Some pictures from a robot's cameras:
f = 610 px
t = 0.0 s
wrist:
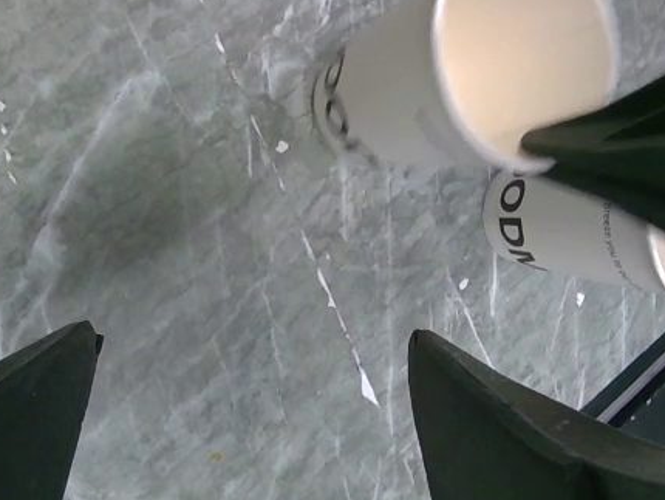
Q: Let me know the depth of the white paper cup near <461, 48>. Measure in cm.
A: 28.0 centimetres.
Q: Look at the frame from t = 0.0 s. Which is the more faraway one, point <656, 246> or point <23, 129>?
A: Point <656, 246>.
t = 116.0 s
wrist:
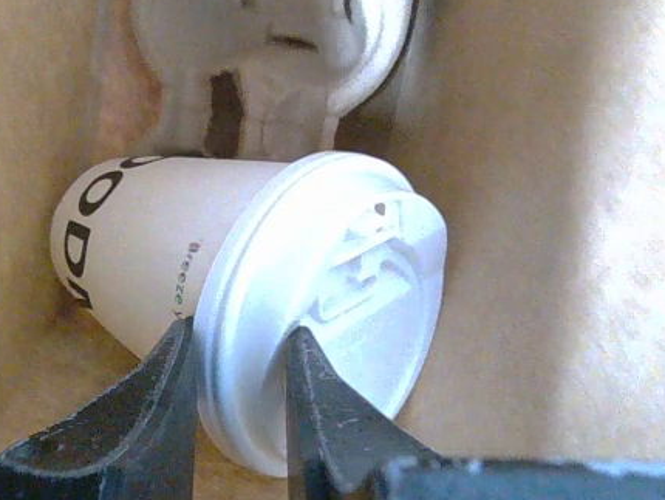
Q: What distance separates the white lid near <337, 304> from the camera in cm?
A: 15.1 centimetres.
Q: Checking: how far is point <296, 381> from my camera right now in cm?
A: 11.1 centimetres.
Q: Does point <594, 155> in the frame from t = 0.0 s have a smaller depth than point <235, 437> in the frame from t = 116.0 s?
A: No.
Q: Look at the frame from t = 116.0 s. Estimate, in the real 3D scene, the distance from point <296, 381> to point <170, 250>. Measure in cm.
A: 6.0 centimetres.
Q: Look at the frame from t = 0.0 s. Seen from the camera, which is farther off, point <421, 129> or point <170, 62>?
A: Point <170, 62>.
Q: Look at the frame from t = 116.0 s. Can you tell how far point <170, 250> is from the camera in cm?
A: 15.4 centimetres.
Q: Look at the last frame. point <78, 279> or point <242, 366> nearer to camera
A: Point <242, 366>.
